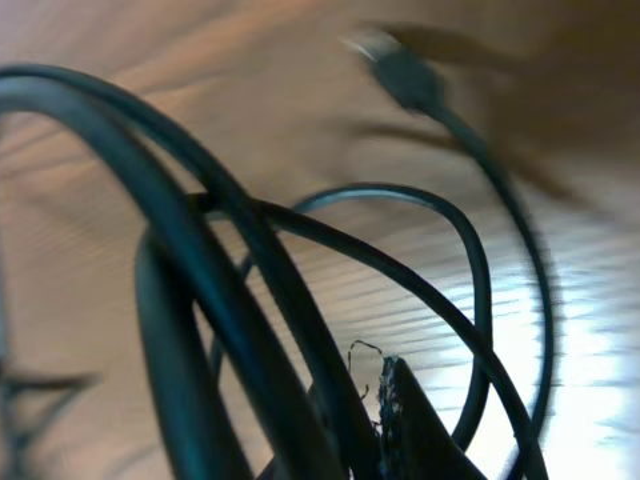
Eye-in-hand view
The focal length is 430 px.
The z-distance from the camera to the surface at (559, 128) is 12.6 cm.
Measured from the camera, the surface at (132, 419) is 31.9 cm away.
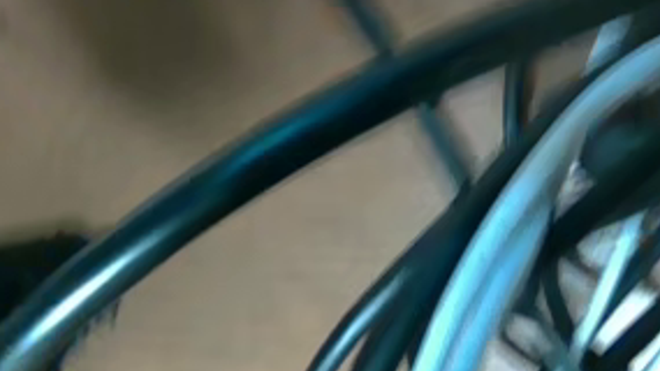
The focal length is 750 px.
The z-distance from the camera to the surface at (295, 230) is 25.0 cm.
Measured from the camera, the surface at (163, 68) is 26.3 cm away.
